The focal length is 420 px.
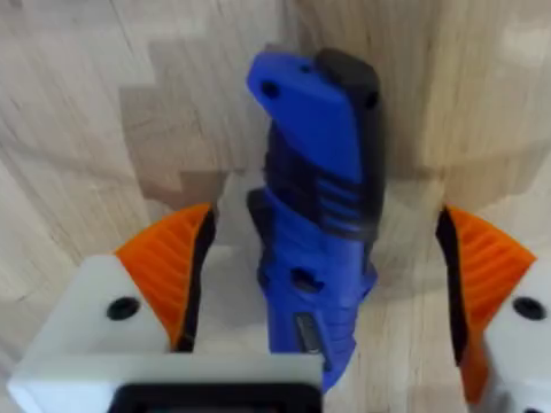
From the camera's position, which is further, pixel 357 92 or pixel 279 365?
pixel 357 92

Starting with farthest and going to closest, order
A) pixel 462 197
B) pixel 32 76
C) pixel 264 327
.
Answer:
pixel 264 327, pixel 462 197, pixel 32 76

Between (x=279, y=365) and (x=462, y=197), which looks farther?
(x=462, y=197)

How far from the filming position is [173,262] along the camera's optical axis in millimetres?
169

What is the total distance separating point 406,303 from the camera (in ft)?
0.827

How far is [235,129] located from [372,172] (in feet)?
0.209

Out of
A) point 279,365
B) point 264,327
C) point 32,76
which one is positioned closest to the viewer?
point 279,365

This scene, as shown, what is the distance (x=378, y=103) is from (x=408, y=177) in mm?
43

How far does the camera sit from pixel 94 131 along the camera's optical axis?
18.5 centimetres

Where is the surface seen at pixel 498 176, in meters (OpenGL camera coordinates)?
(0.104, 0.014, -0.188)

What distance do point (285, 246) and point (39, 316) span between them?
177 millimetres

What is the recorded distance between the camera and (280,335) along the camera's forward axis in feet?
0.697

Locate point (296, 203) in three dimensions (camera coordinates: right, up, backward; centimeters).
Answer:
(0.9, 0.1, -18.1)

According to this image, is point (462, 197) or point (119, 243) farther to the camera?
point (119, 243)

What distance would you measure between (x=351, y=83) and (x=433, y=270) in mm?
128

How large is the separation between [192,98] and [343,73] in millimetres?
61

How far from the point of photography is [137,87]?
0.559ft

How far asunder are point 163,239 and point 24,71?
8.2 centimetres

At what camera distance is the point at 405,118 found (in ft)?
0.562

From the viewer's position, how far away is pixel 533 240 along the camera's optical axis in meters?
0.214

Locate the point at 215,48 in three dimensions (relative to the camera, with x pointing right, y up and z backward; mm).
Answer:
(-22, 59, -158)

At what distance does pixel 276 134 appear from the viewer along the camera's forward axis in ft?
0.582

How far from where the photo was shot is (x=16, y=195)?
21.1cm
